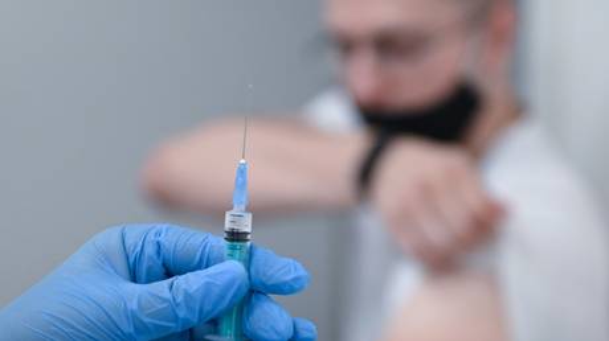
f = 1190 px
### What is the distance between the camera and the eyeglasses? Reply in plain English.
The eyeglasses have a depth from the camera of 106.7 cm.

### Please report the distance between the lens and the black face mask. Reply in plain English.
The camera depth at the black face mask is 108.4 cm.

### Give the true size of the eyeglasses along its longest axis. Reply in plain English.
Measured end to end, the eyeglasses are approximately 13.4 cm.

